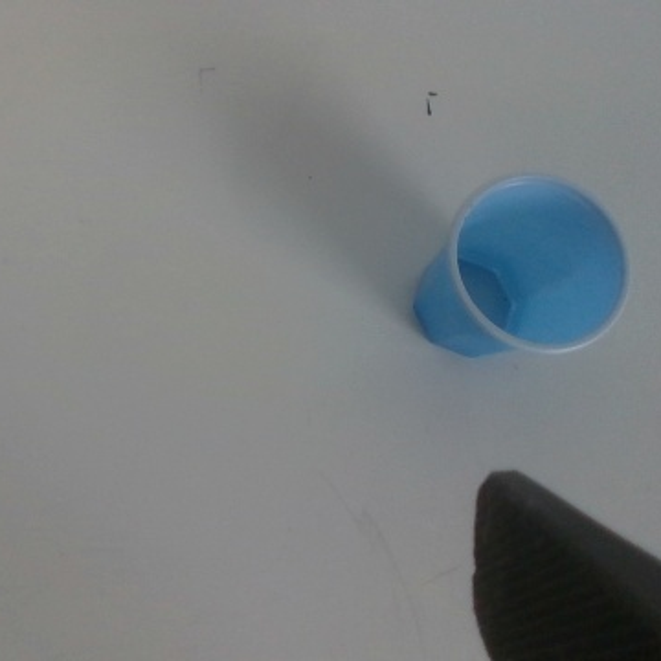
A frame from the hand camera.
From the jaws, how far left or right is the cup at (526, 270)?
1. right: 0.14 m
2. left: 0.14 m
1. right: 0.14 m
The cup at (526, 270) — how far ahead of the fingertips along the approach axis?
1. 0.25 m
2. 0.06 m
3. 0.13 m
1. 0.25 m
